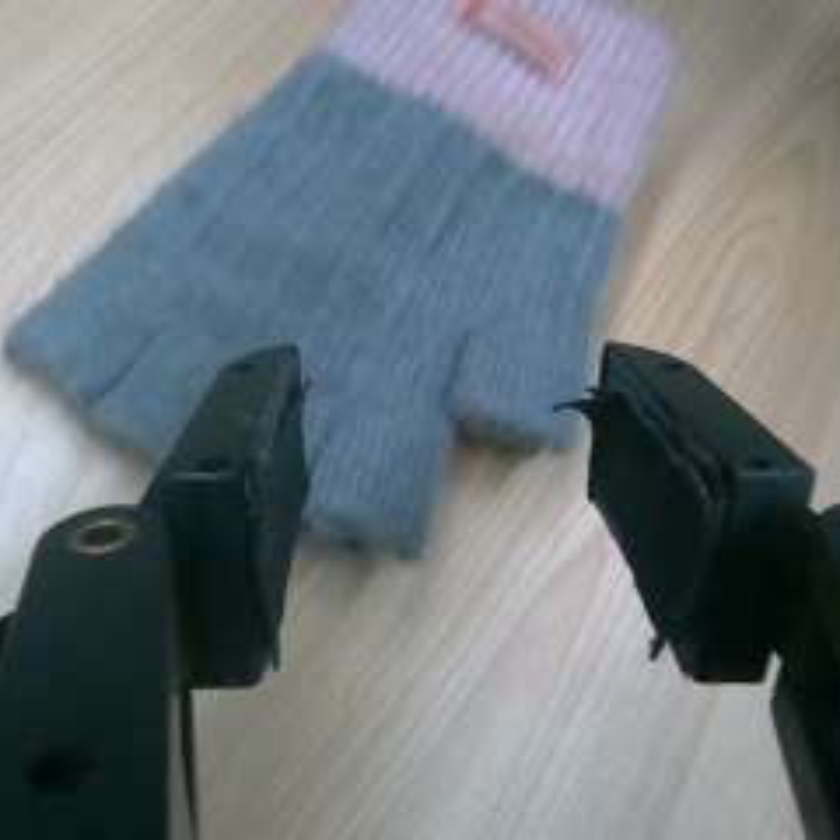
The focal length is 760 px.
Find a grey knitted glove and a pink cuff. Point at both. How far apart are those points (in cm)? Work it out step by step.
Grey knitted glove: at (379, 232), depth ≈ 17.9 cm
Pink cuff: at (565, 113), depth ≈ 18.1 cm
Offset across the image ≈ 5.3 cm
Depth offset = 18.1 − 17.9 = 0.2 cm
Total distance = √(offset across the image² + depth offset²) = √(5.3² + 0.2²) = 5.3 cm
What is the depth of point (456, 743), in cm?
15.3
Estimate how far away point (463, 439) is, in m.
0.18
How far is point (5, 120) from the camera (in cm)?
19.3
